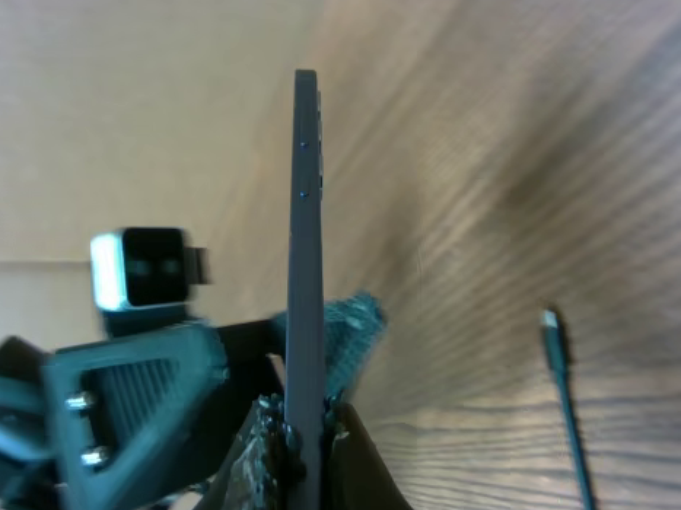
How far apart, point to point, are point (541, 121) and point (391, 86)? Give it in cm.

12.9 centimeters

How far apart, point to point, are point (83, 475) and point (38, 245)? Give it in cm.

78.2 centimeters

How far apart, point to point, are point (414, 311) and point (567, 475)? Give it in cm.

12.6 centimeters

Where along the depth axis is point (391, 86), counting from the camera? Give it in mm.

324 millimeters

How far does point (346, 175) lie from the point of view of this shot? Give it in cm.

38.4 centimeters

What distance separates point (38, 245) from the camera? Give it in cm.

79.8 centimeters

